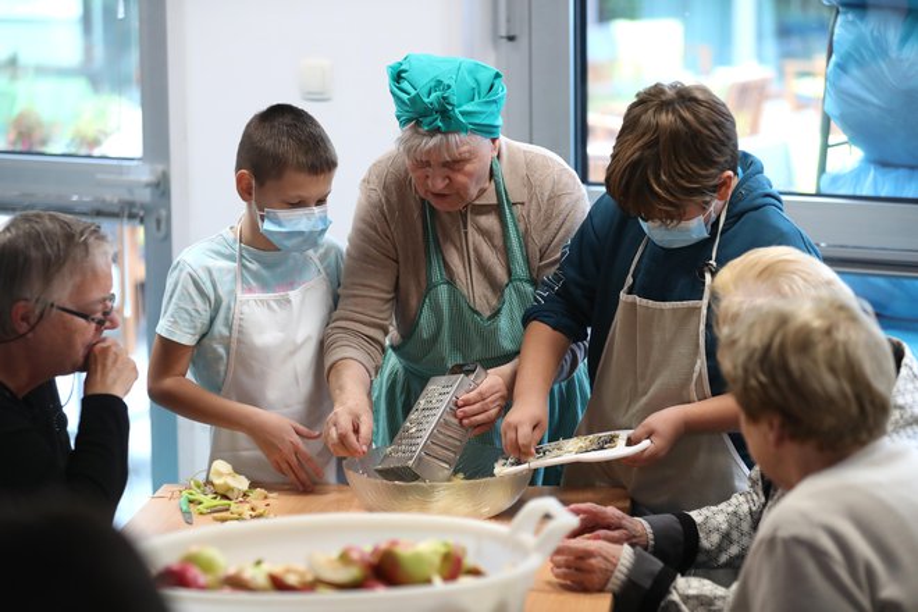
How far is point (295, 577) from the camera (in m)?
2.475
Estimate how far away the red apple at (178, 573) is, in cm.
245.5
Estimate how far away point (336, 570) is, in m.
2.484
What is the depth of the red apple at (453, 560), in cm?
249.2
